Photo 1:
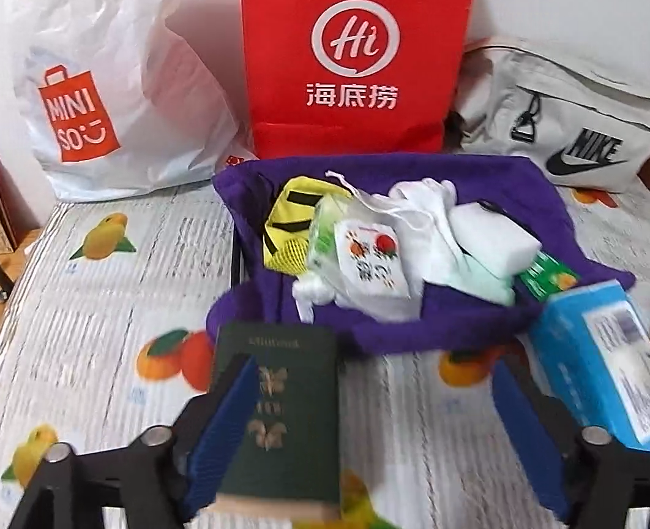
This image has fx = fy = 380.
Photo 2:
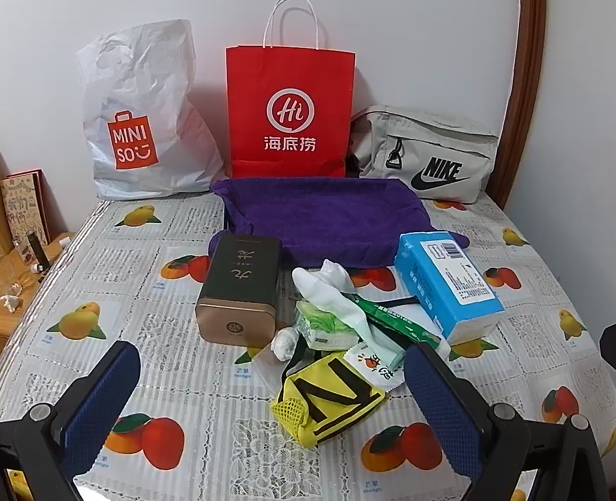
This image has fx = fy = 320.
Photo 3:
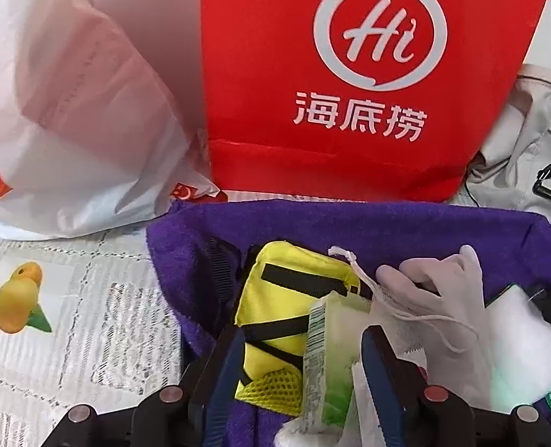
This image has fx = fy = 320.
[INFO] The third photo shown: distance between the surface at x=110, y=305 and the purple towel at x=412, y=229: 239 millimeters.
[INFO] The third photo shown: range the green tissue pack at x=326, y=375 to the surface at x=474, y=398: 97 millimeters.
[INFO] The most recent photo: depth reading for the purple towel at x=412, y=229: 243 millimeters.
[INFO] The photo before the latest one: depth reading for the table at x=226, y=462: 227 millimeters.
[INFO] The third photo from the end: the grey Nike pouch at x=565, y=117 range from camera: 361 millimeters.
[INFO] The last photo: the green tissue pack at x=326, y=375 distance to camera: 133 millimeters.
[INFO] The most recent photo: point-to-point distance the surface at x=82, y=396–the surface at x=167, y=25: 303 millimeters.
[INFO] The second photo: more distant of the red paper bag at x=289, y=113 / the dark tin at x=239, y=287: The red paper bag.
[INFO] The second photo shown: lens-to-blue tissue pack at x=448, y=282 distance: 358 millimeters.
